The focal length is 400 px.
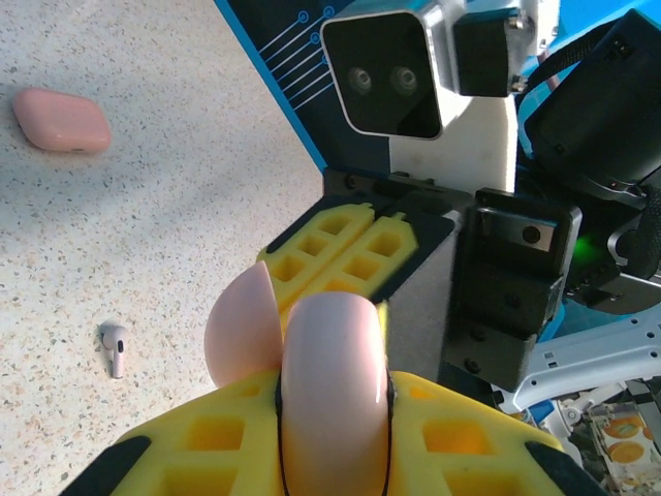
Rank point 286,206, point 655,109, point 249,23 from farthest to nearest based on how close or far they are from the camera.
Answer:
point 249,23 → point 286,206 → point 655,109

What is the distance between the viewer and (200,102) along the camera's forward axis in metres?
0.46

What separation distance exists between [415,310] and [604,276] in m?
0.15

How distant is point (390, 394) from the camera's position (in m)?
0.08

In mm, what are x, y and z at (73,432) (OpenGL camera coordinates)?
(-145, -104, -224)

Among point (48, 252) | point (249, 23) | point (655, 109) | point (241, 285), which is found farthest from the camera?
point (249, 23)

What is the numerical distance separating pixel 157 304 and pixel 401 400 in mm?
271

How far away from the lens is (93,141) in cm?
29.4

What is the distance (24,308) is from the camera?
0.750ft

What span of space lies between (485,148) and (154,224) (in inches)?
10.96

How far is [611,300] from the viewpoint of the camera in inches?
8.49

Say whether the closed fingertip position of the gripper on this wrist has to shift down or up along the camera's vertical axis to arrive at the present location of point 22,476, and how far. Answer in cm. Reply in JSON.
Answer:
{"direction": "down", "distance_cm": 8.0}

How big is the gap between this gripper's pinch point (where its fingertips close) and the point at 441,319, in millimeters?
53

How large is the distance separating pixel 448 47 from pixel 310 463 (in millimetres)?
113

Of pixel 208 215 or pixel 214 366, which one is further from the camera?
pixel 208 215

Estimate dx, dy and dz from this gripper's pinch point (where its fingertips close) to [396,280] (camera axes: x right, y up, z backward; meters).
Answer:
(0.017, 0.025, -0.017)

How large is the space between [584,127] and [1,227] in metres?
0.31

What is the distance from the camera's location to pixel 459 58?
0.12 m

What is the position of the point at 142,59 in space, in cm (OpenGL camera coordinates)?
(-19.2, 19.2, -40.7)

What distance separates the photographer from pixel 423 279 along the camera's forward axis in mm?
116

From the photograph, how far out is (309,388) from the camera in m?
0.07

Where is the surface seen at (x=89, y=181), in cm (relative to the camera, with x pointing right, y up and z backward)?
(-18.0, 4.9, -29.8)

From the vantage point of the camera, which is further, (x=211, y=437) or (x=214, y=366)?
(x=214, y=366)

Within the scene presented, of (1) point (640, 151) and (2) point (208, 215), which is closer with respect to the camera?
(1) point (640, 151)

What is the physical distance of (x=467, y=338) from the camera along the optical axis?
0.15 m

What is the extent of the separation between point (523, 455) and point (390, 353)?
0.05 m

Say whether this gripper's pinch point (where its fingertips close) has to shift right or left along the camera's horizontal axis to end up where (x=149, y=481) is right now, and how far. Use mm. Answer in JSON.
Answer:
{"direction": "left", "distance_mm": 27}
